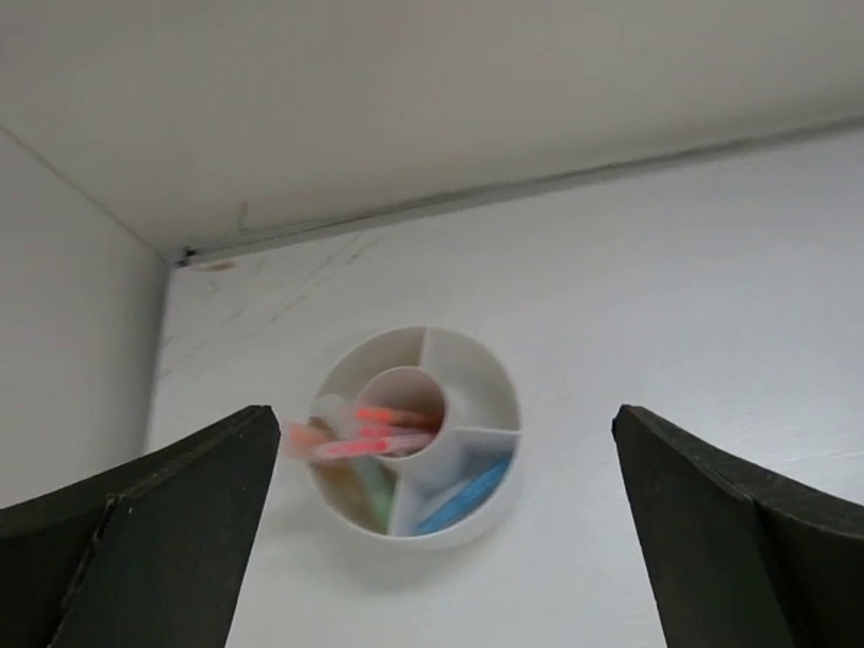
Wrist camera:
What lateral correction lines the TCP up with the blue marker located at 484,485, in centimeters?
1.8 centimeters to the right
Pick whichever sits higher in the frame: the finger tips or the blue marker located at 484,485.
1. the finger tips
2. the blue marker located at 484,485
1. the finger tips
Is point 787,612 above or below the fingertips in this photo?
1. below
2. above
1. below
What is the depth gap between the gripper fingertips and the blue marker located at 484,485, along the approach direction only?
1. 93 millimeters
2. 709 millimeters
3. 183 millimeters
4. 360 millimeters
1. 93 millimeters
